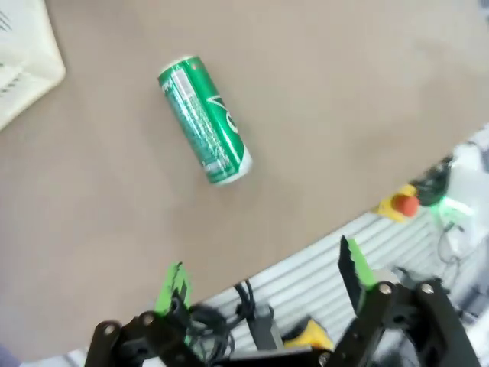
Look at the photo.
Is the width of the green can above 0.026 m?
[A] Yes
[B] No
A
